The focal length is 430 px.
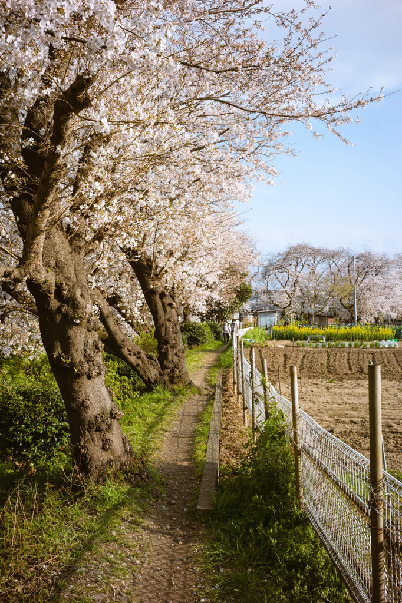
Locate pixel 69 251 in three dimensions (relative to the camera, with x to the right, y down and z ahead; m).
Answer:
(-1.49, -0.57, 4.86)

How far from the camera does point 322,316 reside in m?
60.4

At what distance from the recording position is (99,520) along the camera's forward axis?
12.8 feet

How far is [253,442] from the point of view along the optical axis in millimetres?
5109

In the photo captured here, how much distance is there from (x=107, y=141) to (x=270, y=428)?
4.02 m

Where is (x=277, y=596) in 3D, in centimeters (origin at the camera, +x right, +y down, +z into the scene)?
(52, 201, 293)

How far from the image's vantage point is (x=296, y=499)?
154 inches

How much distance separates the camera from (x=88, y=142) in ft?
14.6

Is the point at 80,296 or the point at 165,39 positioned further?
the point at 80,296

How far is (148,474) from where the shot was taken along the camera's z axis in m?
5.11

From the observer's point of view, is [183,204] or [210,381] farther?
[210,381]

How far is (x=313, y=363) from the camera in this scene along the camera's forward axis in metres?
15.7

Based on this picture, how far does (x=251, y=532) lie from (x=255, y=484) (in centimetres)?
54

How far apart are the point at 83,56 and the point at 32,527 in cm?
393

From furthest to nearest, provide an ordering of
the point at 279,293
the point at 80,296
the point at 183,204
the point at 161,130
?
1. the point at 279,293
2. the point at 183,204
3. the point at 161,130
4. the point at 80,296

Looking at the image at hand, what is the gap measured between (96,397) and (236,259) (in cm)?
2475

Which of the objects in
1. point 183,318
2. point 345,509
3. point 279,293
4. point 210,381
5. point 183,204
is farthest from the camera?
point 279,293

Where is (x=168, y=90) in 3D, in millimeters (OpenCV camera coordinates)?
(-567, -3662, 7453)

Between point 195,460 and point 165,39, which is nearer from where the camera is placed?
point 165,39

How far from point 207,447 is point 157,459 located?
2.48 feet

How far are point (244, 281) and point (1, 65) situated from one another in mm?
28501

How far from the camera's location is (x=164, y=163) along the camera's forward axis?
7648 mm

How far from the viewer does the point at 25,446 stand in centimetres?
557
